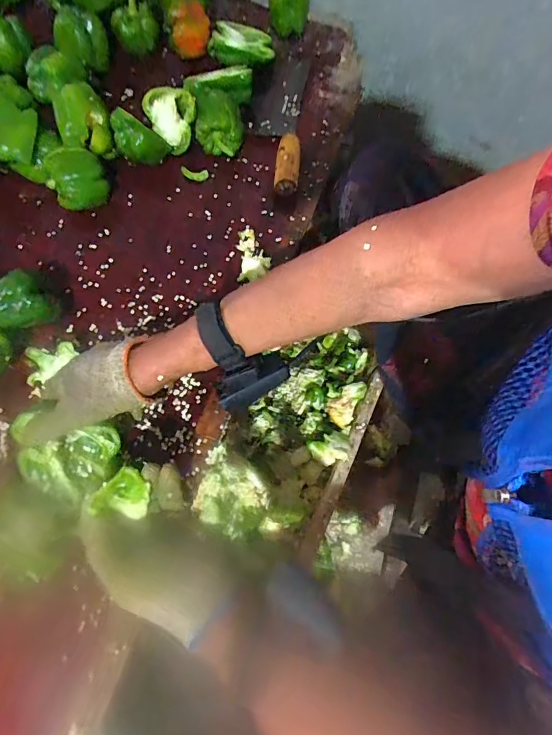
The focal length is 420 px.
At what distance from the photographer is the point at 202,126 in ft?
1.716

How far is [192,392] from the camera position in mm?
459

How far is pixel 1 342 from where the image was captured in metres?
0.427

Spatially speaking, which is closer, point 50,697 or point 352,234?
point 352,234

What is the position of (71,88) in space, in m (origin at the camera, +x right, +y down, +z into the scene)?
(-0.243, -0.333, 0.498)

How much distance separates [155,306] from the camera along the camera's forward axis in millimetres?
491

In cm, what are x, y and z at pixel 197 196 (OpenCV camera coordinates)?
(-10.3, -22.3, 54.4)

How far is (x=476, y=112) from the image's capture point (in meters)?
0.759

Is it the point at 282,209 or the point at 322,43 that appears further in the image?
the point at 322,43

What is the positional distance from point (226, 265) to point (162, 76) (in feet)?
1.072

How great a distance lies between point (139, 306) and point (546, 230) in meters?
0.406

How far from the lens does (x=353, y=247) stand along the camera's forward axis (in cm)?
29.8

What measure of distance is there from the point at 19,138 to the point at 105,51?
170 millimetres

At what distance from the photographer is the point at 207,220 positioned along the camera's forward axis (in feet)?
1.743

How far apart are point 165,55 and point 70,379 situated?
1.634 feet

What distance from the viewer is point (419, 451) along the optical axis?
0.751 metres

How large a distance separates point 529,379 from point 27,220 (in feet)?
1.885

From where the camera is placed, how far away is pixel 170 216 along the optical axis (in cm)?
53.0

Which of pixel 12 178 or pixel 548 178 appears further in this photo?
pixel 12 178

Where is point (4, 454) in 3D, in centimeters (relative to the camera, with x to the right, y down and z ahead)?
(-27.6, 8.9, 42.5)

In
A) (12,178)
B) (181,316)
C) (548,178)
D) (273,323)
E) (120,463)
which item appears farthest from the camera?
(12,178)

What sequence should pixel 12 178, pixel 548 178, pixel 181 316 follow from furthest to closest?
pixel 12 178 > pixel 181 316 > pixel 548 178

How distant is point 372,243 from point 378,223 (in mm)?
17
